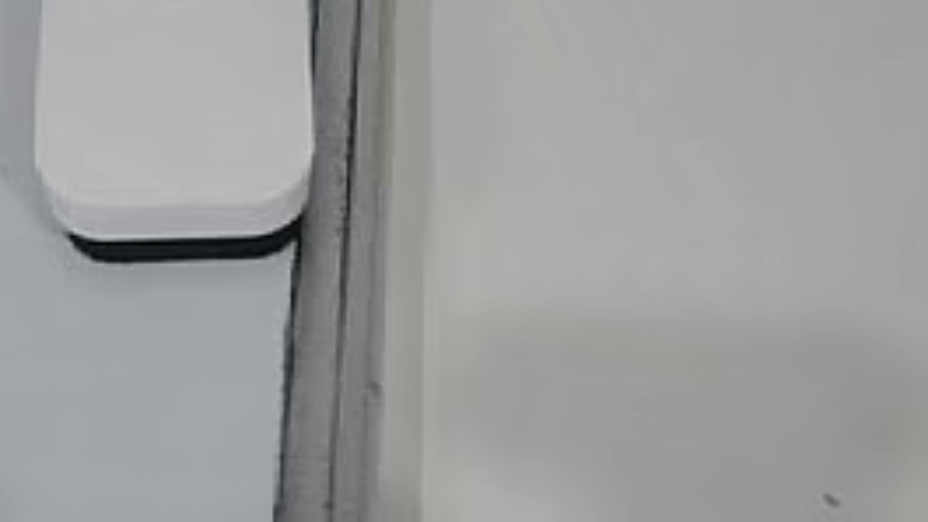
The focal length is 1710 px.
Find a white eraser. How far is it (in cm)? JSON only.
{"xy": [176, 29], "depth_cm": 38.1}
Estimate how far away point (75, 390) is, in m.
0.360
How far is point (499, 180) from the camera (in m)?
0.405
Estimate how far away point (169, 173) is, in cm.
36.0
